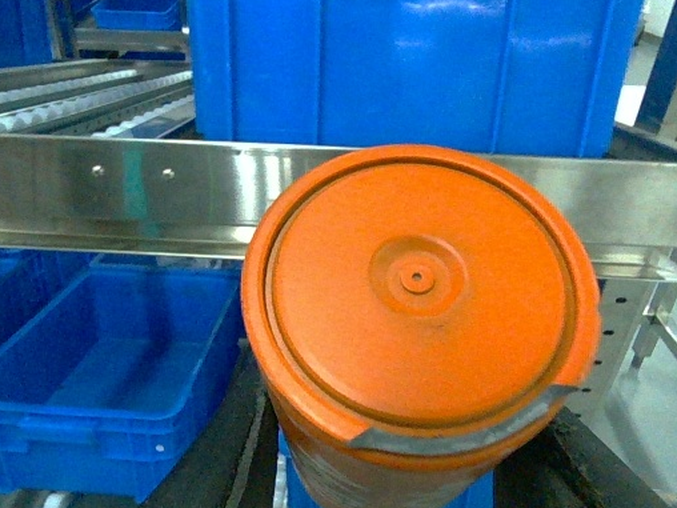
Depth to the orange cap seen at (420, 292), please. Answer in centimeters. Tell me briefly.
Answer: Estimated at 6.5 centimetres.
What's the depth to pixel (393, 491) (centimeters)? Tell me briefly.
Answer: 7.3 centimetres.
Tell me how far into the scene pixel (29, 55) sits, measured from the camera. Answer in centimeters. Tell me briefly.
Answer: Estimated at 113.7 centimetres.
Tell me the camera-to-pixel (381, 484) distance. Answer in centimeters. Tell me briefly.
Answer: 7.1 centimetres.
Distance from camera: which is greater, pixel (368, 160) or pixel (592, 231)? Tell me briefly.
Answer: Pixel (592, 231), I'd say.
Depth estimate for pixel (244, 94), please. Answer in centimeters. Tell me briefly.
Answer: Close to 40.5 centimetres.
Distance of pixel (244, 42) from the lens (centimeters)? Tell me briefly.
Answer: Pixel (244, 42) sits about 38.8 centimetres away.
